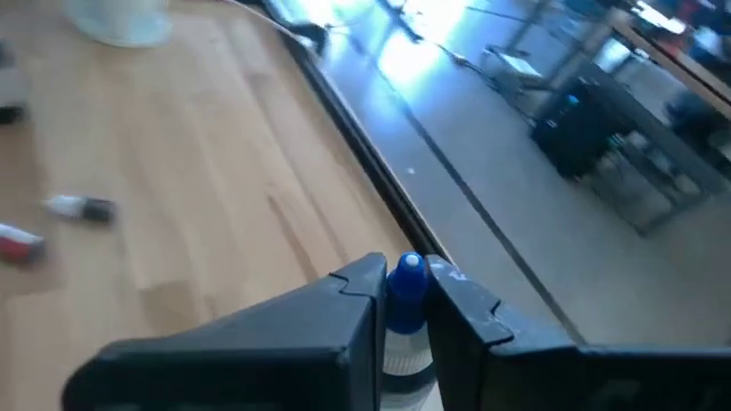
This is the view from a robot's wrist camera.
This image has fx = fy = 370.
Query: Using depth, how far is the spot at pixel (576, 146) from the spot at pixel (61, 106)?
(1) 2.745 m
(2) 5.165 m
Result: (1)
Query: If you stretched a string from the spot at pixel (185, 247) straight to the spot at pixel (72, 367), how long would it be?
(1) 0.060 m
(2) 0.116 m
Result: (2)
Query: Work out which of the spot at pixel (576, 146) and the spot at pixel (185, 247) is closer to the camera.
(1) the spot at pixel (576, 146)
(2) the spot at pixel (185, 247)
Result: (2)
Query: what depth is the spot at pixel (687, 256) at
(1) 0.570 m
(2) 0.270 m
(3) 2.531 m
(4) 1.201 m
Result: (3)
Query: Please give distance of the spot at pixel (687, 256) from the spot at pixel (165, 234).
(1) 3.240 m
(2) 0.587 m
(3) 1.037 m
(4) 1.833 m
Result: (1)
Query: Judge whether the spot at pixel (72, 367) lies more than 0.18 m away from the camera.
(1) No
(2) Yes
Result: (2)
Query: Depth of the spot at pixel (137, 282) from the viewer?
(1) 0.298 m
(2) 0.520 m
Result: (1)
